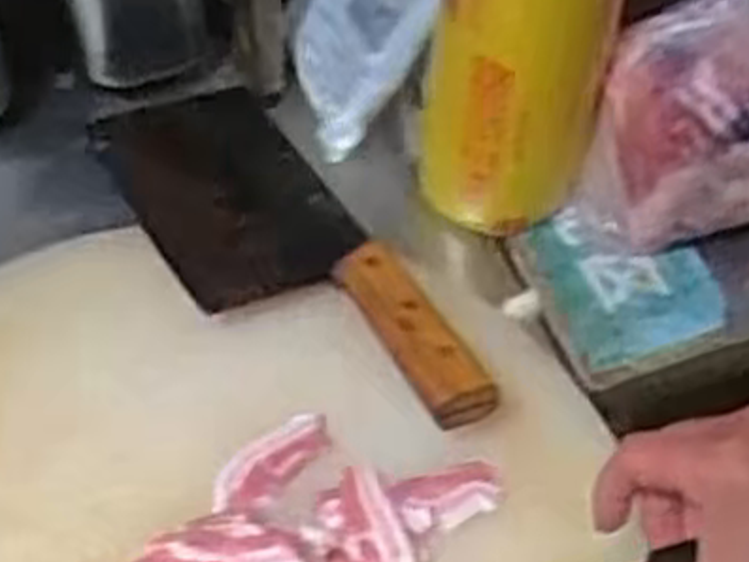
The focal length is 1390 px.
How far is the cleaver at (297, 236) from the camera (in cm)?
69.8
